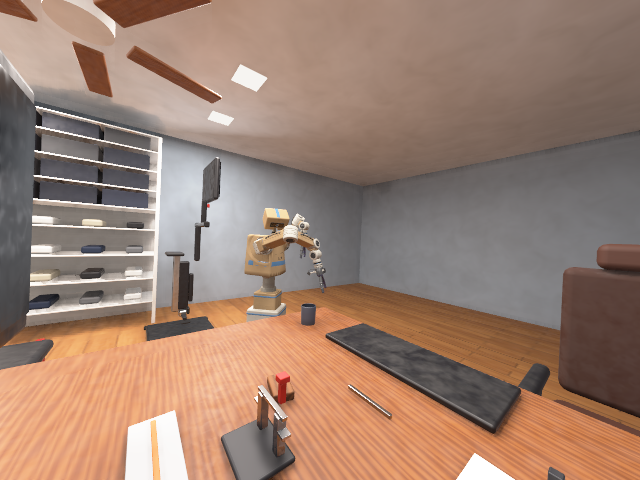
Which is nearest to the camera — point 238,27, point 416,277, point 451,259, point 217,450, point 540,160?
point 217,450

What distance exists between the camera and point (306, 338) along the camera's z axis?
103.6 centimetres

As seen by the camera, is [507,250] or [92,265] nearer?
[92,265]

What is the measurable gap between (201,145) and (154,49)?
2092 mm

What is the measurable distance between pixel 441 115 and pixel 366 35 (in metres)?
1.502

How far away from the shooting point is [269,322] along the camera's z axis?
1211 mm

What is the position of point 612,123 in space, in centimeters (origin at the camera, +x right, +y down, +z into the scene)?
(350.3, -139.5, 274.9)

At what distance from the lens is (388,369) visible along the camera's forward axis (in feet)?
2.560

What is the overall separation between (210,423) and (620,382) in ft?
4.568

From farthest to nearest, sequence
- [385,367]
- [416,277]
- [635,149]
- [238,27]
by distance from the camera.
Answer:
[416,277], [635,149], [238,27], [385,367]

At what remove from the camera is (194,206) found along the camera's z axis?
12.733ft

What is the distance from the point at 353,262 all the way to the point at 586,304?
5.410m

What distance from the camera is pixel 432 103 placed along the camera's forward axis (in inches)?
98.64

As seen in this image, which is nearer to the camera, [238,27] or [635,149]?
[238,27]

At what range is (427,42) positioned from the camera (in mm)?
1747

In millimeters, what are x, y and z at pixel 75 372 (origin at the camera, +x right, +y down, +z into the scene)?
(-768, 416, 721)

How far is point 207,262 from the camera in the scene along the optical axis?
403.1 cm

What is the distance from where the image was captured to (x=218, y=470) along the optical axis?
44.0cm

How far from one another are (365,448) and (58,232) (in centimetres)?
413.9

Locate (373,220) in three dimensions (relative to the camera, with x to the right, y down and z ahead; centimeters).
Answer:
(142.9, -52.1, 613.0)

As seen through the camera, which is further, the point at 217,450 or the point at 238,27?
the point at 238,27

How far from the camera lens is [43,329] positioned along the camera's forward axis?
2.677 meters

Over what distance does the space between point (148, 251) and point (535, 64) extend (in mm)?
4841
